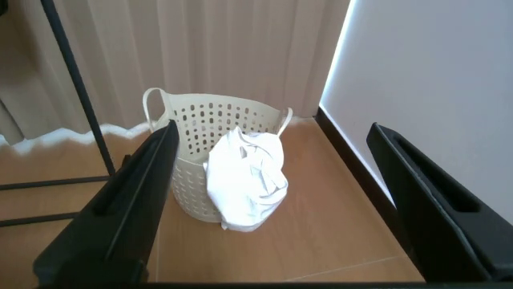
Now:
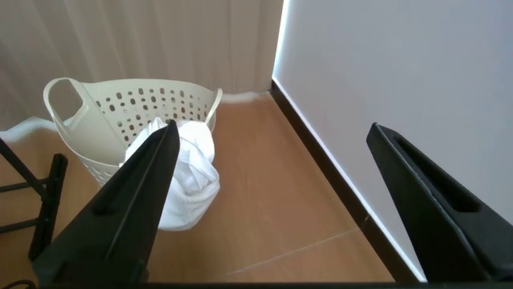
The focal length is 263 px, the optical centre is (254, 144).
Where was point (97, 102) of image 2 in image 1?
[174, 111]
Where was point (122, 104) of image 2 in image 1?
[193, 115]
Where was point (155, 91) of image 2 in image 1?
[223, 106]
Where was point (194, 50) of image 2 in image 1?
[253, 74]
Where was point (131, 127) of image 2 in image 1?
[196, 136]
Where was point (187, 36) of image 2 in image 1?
[250, 61]
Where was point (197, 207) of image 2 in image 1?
[266, 209]
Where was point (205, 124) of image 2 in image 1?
[277, 136]
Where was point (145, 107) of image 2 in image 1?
[211, 120]
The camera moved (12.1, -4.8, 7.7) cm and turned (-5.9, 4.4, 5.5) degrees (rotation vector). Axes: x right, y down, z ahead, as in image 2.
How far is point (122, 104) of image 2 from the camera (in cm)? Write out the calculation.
Match in image 1: (193, 115)
Lens distortion: small
Without the rotation = (193, 115) rotated by (5.9, -4.4, -5.5) degrees = (166, 94)
Disparity in x = 166 - 122 = 44 px
Pixels from centre = 166 - 254 = -88 px
Depth = (focal length * move right - pixels from centre * move ahead) / disparity = (263 * 12.1 - (-88) * 7.7) / 44 = (3182.3 - (-677.6)) / 44 = 3859.9 / 44 = 87.7 cm
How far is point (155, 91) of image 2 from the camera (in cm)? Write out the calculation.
Match in image 1: (223, 106)
Lens distortion: small
Without the rotation = (223, 106) rotated by (5.9, -4.4, -5.5) degrees = (197, 81)
Disparity in x = 197 - 155 = 42 px
Pixels from centre = 197 - 254 = -57 px
Depth = (focal length * move right - pixels from centre * move ahead) / disparity = (263 * 12.1 - (-57) * 7.7) / 42 = (3182.3 - (-438.9)) / 42 = 3621.2 / 42 = 86.2 cm
